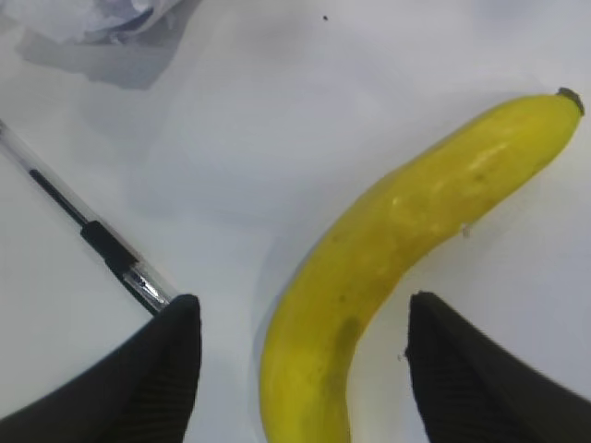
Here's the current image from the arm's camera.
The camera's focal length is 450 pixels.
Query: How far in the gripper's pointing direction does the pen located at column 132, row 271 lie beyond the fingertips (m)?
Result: Looks like 0.085 m.
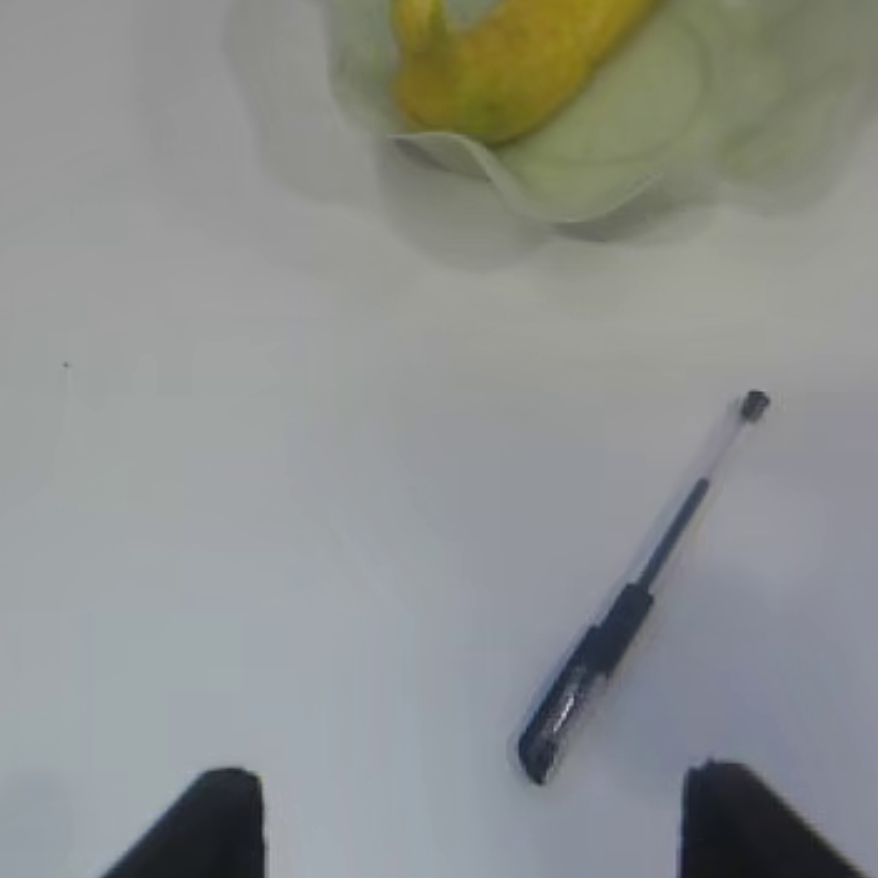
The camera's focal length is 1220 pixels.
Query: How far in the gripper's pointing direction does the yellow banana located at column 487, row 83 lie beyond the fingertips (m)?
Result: Looks like 0.334 m.
